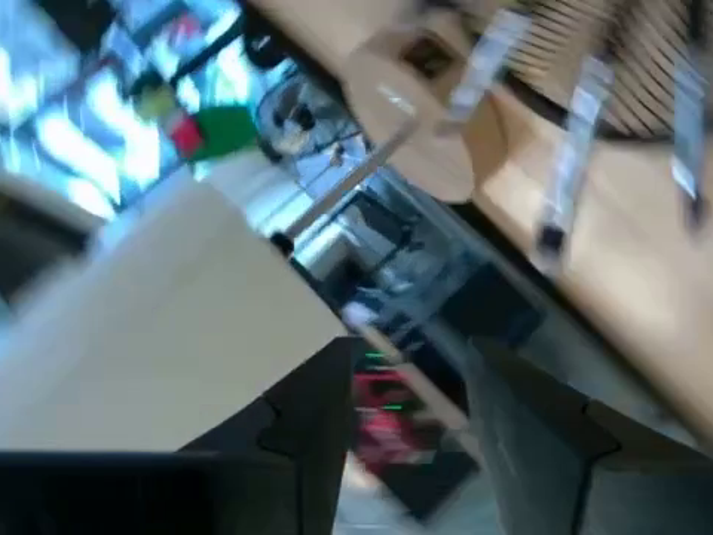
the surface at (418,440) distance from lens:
3.05 meters
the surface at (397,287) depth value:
3.70 meters
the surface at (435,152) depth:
0.35 meters
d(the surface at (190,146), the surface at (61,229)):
1.62 meters
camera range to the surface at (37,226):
3.63 meters
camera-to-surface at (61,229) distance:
3.74 meters
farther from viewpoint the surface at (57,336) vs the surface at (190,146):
The surface at (190,146)
